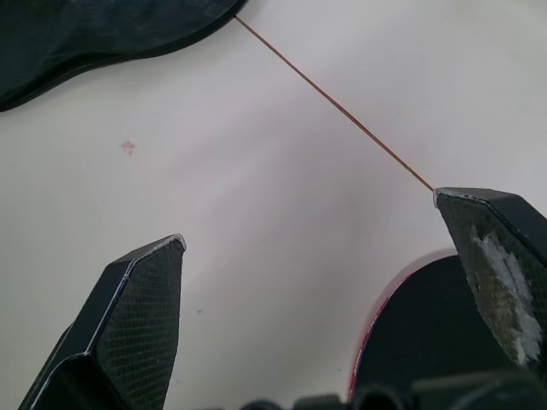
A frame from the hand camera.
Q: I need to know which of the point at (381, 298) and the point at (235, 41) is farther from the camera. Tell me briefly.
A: The point at (235, 41), I'd say.
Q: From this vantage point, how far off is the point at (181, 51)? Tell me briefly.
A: I'd say 29.1 cm.
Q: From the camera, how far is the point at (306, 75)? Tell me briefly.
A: Depth: 29.6 cm.
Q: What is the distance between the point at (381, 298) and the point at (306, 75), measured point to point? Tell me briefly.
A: roughly 17.2 cm
